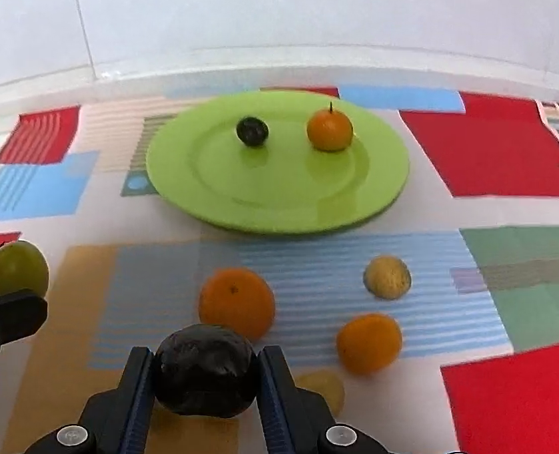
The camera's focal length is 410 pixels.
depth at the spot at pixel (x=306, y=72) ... 0.435 metres
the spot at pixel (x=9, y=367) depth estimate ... 0.197 metres
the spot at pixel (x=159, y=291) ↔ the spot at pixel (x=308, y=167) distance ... 0.165 metres
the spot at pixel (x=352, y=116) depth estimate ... 0.388 metres
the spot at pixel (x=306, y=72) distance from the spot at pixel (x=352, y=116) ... 0.089 metres
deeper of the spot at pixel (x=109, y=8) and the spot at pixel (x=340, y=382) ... The spot at pixel (x=109, y=8)
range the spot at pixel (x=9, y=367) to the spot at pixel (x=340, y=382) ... 0.191 metres
